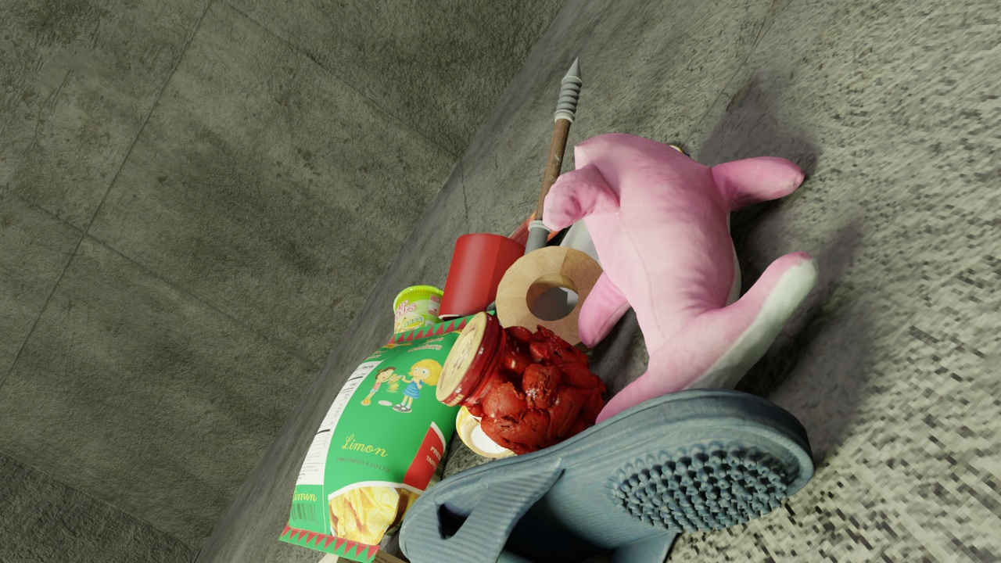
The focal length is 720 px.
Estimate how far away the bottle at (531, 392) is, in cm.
51.6
